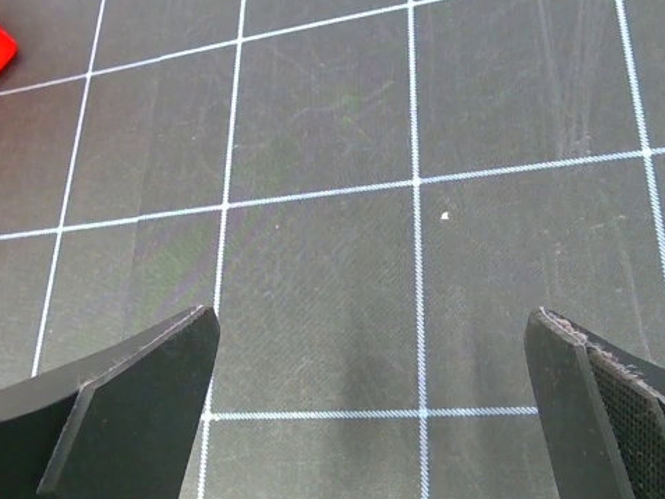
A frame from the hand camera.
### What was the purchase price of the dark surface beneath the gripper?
The photograph cannot show its price.

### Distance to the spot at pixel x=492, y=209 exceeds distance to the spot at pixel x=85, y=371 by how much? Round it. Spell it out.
fifteen centimetres

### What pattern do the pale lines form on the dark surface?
A grid of squares.

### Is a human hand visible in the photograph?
No, none is visible.

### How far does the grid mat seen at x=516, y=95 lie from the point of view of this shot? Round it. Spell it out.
twenty-six centimetres

